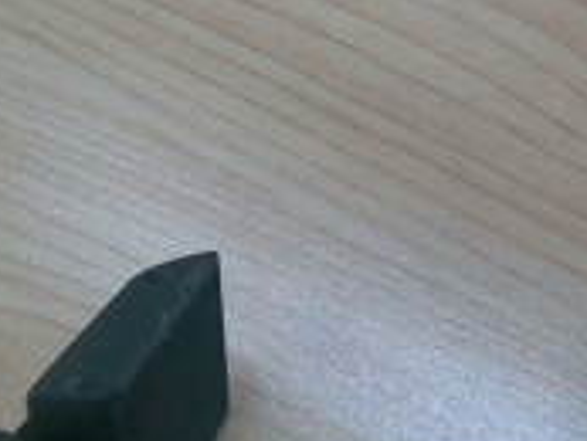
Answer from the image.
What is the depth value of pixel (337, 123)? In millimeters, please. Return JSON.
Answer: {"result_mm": 134}
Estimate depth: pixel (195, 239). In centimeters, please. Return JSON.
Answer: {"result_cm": 12.4}
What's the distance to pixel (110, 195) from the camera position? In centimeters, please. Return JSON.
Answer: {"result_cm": 13.1}
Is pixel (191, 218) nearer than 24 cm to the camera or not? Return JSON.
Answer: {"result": true}
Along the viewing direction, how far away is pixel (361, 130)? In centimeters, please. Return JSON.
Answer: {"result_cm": 13.3}
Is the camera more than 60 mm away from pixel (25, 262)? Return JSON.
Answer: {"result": true}
